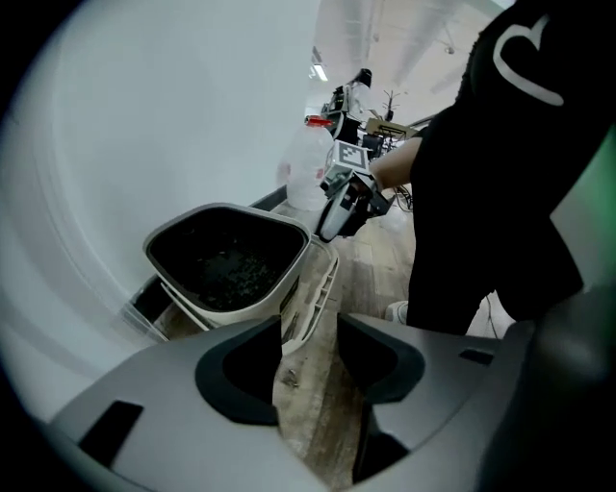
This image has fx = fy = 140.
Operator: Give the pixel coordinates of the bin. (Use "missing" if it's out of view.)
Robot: <226, 258>
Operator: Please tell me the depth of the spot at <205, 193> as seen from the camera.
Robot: 37.8 centimeters.
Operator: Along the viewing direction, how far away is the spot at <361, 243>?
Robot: 63.6 centimeters.
